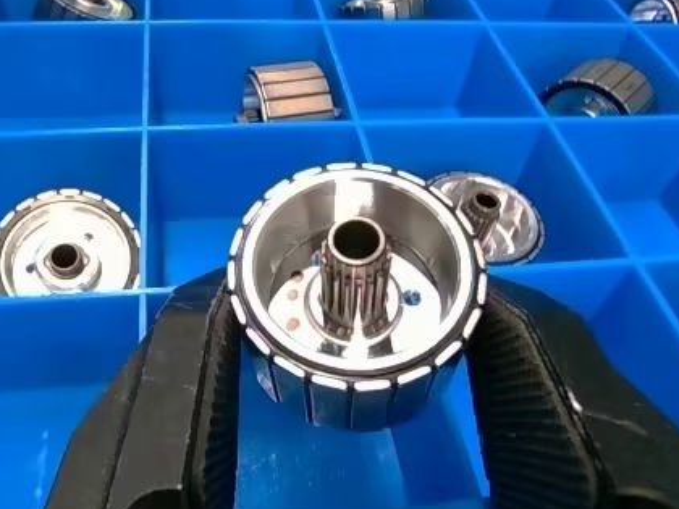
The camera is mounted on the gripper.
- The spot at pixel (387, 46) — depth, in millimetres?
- 203 millimetres
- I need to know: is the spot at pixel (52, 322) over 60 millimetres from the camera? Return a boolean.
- True
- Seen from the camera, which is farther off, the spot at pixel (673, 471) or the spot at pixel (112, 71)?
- The spot at pixel (112, 71)
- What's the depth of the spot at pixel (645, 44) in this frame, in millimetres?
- 215 millimetres
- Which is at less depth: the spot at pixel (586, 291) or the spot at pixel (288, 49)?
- The spot at pixel (586, 291)
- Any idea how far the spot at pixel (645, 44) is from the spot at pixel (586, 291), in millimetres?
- 109 millimetres
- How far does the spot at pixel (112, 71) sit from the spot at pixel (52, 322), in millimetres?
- 94 millimetres
